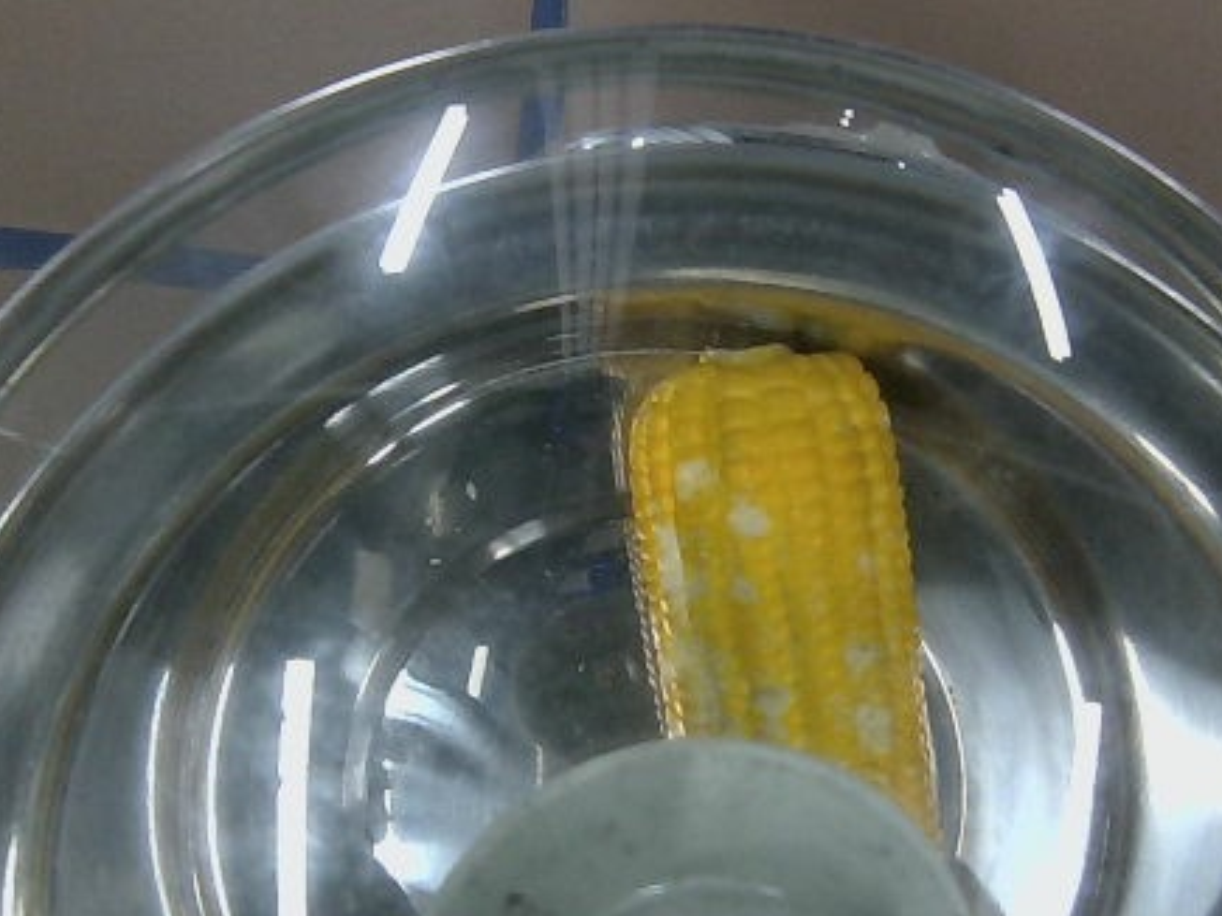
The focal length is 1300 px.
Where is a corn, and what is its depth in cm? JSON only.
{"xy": [782, 563], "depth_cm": 22.5}
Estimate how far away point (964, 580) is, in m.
0.26
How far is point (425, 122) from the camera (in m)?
0.20
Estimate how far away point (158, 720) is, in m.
0.22
